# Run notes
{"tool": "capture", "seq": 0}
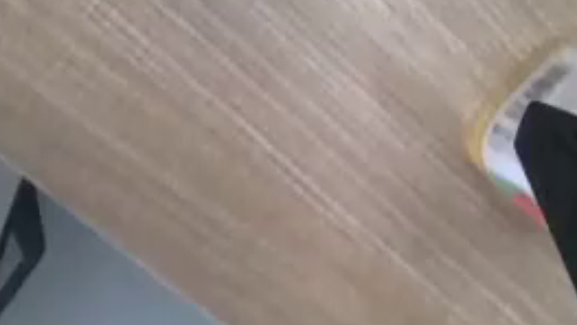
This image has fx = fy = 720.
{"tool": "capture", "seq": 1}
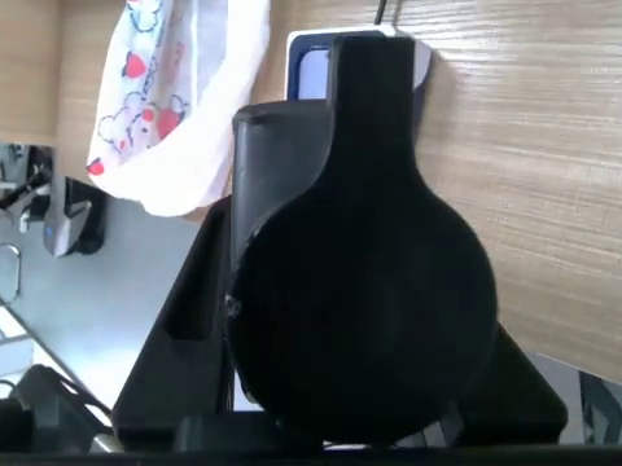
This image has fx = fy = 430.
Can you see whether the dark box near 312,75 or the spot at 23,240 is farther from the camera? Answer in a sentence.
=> Depth comparison of the dark box near 312,75 and the spot at 23,240: the farther is the spot at 23,240.
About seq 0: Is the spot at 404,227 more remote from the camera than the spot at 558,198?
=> yep
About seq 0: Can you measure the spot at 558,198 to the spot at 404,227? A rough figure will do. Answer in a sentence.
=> The real-world distance between the spot at 558,198 and the spot at 404,227 is approximately 16 cm.
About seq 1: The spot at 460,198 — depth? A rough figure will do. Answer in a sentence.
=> The z-distance from the camera to the spot at 460,198 is 33 cm.
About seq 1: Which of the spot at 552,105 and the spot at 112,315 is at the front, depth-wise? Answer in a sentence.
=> Comparing the spot at 552,105 and the spot at 112,315, the smaller distance from the camera belongs to the spot at 552,105.
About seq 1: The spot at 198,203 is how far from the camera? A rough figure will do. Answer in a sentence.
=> Seen from the camera, the spot at 198,203 lies at a depth of 46 cm.
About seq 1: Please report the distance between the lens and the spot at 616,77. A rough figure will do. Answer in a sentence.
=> The spot at 616,77 sits 27 cm from the camera.
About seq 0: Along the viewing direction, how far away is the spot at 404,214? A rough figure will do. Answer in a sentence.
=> The distance from the camera to the spot at 404,214 is 28 cm.
